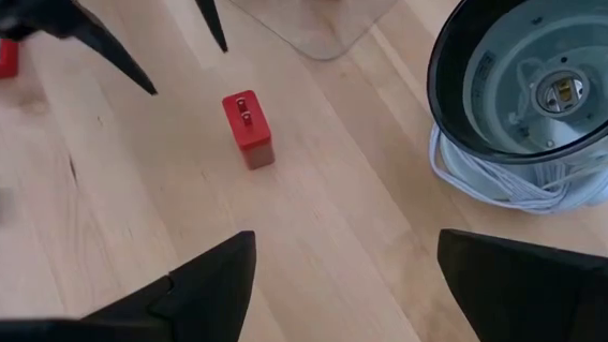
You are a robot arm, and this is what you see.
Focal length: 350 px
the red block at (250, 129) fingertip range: 189 millimeters
